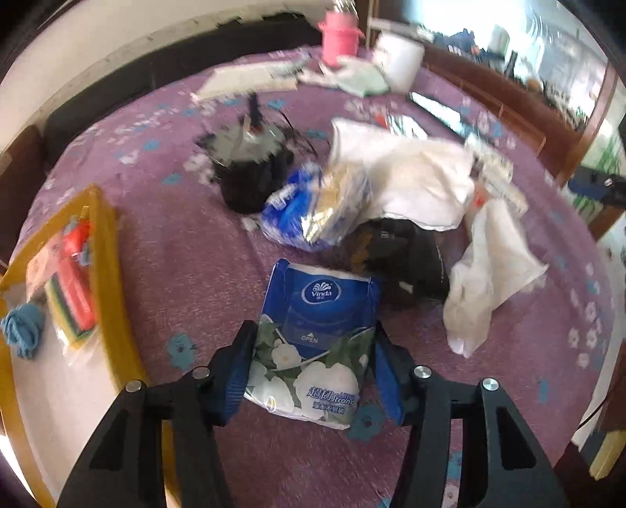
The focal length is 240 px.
> Check whether the distance from the camera to the spot at pixel [414, 338] exceeds 61 mm. Yes or no?
yes
> how much deeper in the frame is the spot at pixel [421, 317] than the spot at pixel [359, 436]
Tell me briefly.
It's 36 mm farther away.
> Can you tell how far the spot at pixel [303, 120] is from the camera? Tell me briefly.
Maybe 259 mm.
> Tell which is farther away: the spot at pixel [418, 349] or the spot at pixel [233, 396]. Tell me briefly.
My answer is the spot at pixel [418, 349].
> distance camera the spot at pixel [336, 390]
Tell me briefly.
It's 90 mm away.
> Please determine how far apart the spot at pixel [421, 317] and the spot at pixel [303, 120] are. Tell me briefly.
It comes to 254 mm.
> Give me the direct distance from the spot at pixel [414, 338] to the spot at pixel [359, 436]. Tell me briefly.
That's roughly 67 mm.
